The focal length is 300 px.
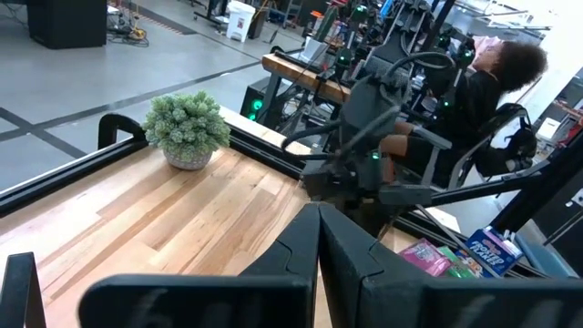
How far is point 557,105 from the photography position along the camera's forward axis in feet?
12.669

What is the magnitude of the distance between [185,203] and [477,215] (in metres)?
3.061

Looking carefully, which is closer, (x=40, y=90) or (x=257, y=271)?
(x=257, y=271)

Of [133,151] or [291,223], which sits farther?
[133,151]

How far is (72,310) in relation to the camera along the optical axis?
32.2cm

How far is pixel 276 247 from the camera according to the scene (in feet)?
0.231

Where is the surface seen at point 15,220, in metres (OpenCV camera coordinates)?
(-0.364, 0.070, 0.383)

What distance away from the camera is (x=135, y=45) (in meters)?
3.689

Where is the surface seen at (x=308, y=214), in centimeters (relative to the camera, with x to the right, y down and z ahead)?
(0.5, 1.5, 9.4)

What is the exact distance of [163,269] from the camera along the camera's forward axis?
1.312ft

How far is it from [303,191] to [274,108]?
157.0cm

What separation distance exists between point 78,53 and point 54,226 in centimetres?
340.3

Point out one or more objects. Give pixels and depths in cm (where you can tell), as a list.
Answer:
- seated person (493, 82)
- concrete floor (108, 74): 281.7 cm

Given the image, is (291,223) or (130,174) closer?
(291,223)

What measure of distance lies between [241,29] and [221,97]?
273.4 cm

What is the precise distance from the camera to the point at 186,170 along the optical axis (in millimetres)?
587

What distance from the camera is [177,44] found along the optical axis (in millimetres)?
4263

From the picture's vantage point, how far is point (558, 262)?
271.3cm
